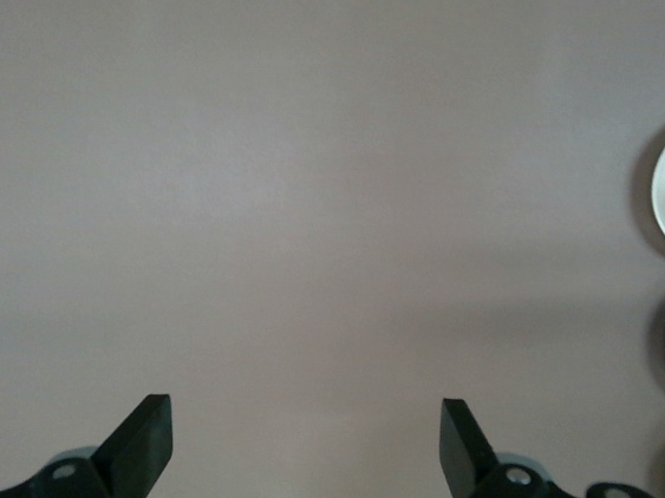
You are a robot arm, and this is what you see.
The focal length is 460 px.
**Question:** What's the z-distance of the spot at (44,58) from the camera?
a. 387.0 centimetres
b. 205.6 centimetres
c. 58.0 centimetres
d. 109.2 centimetres
**Answer:** c.

**Question:** How far away from the viewer does the spot at (313,207) sit?
a. 106.1 centimetres
b. 58.9 centimetres
c. 32.6 centimetres
d. 18.1 centimetres
**Answer:** b.

**Question:** Tell me how far into the scene the spot at (517,211) sits, measured from the camera.
a. 57.8 centimetres
b. 126.5 centimetres
**Answer:** a.

**Question:** Range to the spot at (529,132)?
a. 17.9 centimetres
b. 56.6 centimetres
c. 10.1 centimetres
d. 31.8 centimetres
**Answer:** b.

